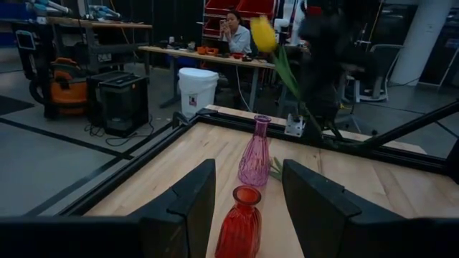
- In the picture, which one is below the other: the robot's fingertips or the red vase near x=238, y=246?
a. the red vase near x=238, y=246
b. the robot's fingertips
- a.
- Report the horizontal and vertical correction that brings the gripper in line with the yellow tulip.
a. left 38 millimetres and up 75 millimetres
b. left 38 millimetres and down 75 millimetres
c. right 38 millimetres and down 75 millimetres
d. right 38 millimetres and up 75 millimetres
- d.
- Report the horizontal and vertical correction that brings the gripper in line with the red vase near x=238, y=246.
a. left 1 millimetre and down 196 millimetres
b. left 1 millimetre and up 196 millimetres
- a.
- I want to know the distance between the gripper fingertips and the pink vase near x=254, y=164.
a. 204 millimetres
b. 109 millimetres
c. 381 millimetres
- c.
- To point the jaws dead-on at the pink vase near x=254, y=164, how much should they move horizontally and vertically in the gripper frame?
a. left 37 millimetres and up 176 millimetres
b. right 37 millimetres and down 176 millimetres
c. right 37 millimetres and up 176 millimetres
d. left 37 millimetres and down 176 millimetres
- b.
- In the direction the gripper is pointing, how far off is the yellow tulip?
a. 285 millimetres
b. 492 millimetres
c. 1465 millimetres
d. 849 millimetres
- a.
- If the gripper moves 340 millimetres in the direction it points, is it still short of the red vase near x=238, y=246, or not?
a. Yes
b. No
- b.
